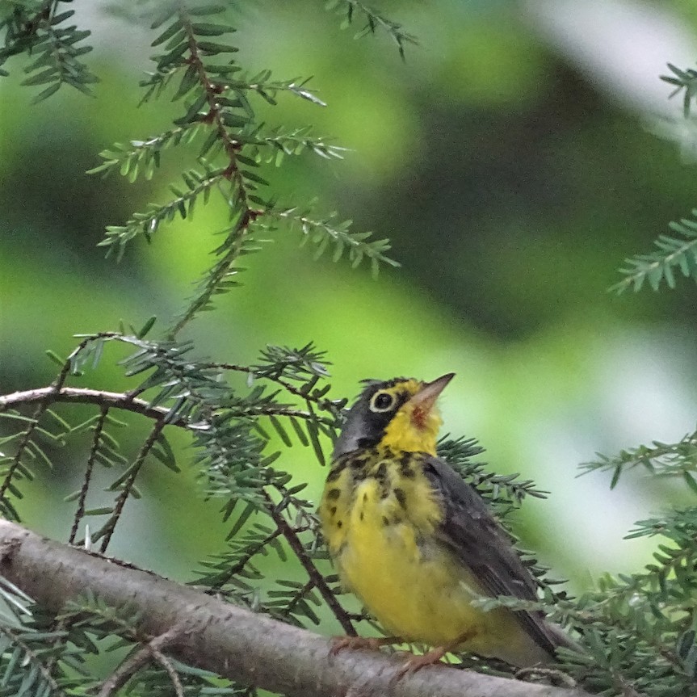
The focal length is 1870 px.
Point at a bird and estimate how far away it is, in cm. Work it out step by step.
Location: (422, 536)
Edges: (353, 405), (513, 664)
Size in the image = sqrt((513 - 353)^2 + (664 - 405)^2) = 304 px
Physical size ≈ 9.9 cm
Distance from the camera = focal length * physical size / size in the image = 1870 * 9.9 / 304 = 60.9 cm
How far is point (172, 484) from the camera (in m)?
0.82
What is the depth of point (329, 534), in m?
0.61
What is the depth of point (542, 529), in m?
0.78
